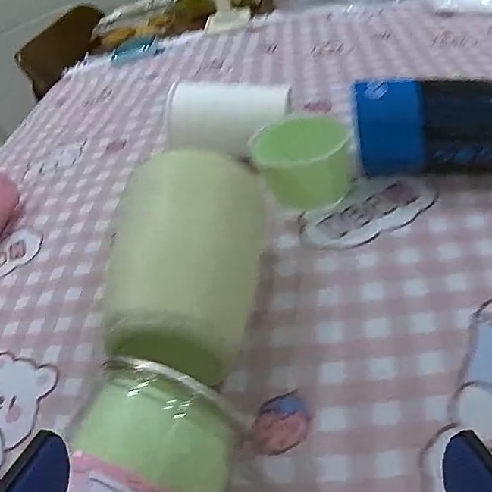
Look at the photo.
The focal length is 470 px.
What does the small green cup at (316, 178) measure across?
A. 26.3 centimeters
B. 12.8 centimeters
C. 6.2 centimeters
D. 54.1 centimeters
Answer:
C
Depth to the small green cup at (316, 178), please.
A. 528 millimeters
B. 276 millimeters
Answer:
B
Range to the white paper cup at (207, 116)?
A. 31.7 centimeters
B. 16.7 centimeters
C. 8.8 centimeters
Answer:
A
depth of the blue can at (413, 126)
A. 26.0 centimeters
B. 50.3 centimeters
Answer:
A
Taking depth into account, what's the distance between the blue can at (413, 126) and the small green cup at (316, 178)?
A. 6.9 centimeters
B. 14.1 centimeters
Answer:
A
